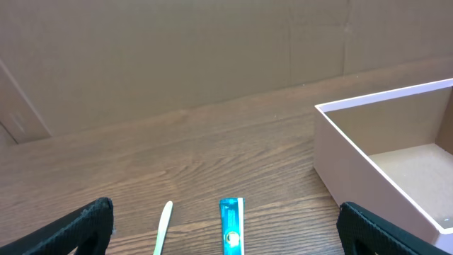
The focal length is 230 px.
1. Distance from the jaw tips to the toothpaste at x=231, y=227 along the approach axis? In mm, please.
116 millimeters
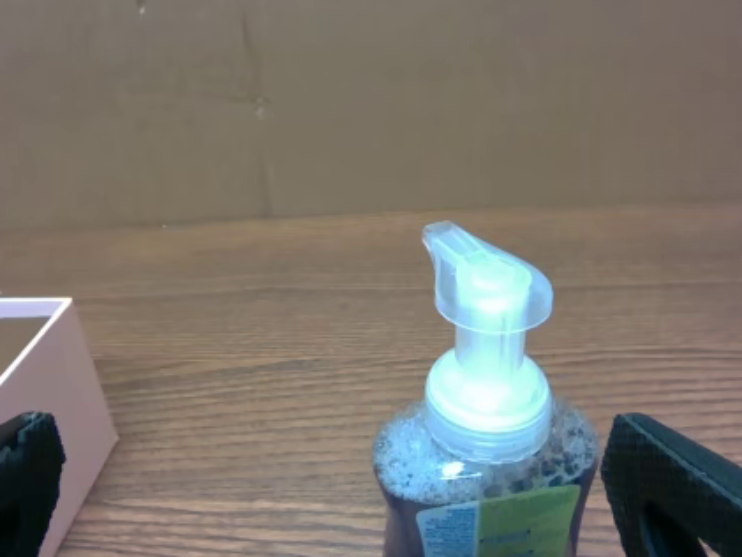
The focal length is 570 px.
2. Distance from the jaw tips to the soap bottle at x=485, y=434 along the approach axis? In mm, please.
71 millimeters
